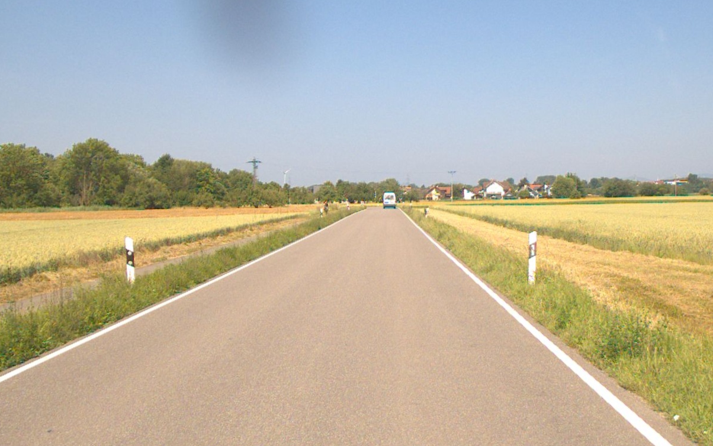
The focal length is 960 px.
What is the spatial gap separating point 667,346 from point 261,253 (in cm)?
2212

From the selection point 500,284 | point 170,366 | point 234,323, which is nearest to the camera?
point 170,366

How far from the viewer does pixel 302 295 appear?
16.1 metres

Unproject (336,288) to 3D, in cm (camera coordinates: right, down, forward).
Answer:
(-35, 111, 1704)

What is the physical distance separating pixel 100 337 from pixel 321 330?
109 inches

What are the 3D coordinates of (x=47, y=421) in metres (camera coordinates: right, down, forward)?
(-2.28, 1.40, 7.27)

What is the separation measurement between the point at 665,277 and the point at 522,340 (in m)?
15.2

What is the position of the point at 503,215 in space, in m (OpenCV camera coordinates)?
(11.76, -0.60, 75.82)

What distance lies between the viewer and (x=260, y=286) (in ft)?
60.9

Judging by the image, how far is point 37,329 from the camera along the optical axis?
432 inches

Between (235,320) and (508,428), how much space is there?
723 centimetres

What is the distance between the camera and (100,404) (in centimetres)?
779

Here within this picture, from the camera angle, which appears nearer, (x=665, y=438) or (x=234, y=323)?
(x=665, y=438)

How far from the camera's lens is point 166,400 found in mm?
7816

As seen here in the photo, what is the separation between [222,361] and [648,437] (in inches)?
181

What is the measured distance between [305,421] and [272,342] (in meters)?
4.21

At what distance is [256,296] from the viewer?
16434 millimetres

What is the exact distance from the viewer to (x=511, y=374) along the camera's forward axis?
8.52 m

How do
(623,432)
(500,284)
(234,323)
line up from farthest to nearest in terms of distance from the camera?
1. (500,284)
2. (234,323)
3. (623,432)

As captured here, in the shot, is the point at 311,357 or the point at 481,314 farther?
the point at 481,314

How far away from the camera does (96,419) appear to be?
7.25 meters

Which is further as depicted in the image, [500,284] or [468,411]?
[500,284]

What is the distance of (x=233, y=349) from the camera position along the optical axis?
10.4m
